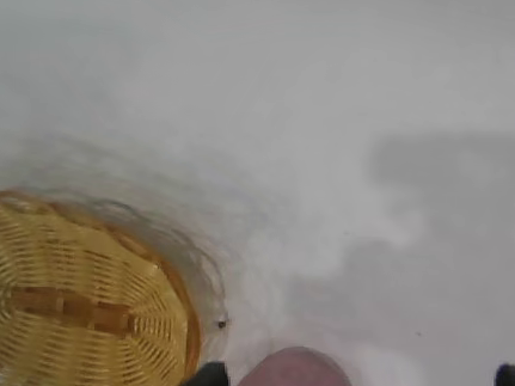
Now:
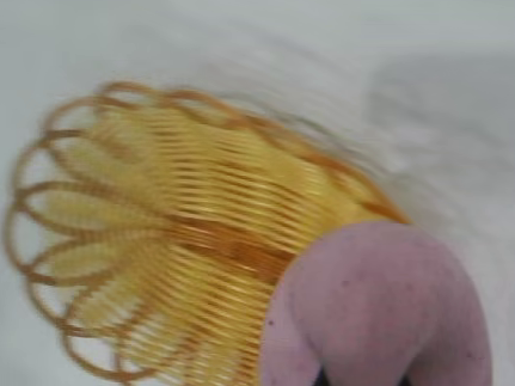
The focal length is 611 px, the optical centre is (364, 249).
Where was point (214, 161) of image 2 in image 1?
[41, 241]
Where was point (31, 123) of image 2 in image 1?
out of view
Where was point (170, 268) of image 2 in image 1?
[15, 328]
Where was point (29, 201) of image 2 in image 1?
out of view
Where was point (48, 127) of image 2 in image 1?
out of view
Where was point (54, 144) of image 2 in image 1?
out of view
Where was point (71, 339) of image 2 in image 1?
out of view
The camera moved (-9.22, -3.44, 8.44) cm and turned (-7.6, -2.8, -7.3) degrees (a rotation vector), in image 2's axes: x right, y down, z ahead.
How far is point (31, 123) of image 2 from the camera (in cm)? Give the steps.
Match in image 1: out of view, so can't triangulate
Estimated depth ≈ 30.4 cm
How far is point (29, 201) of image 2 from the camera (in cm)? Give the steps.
Match in image 1: out of view, so can't triangulate
Estimated depth ≈ 30.8 cm
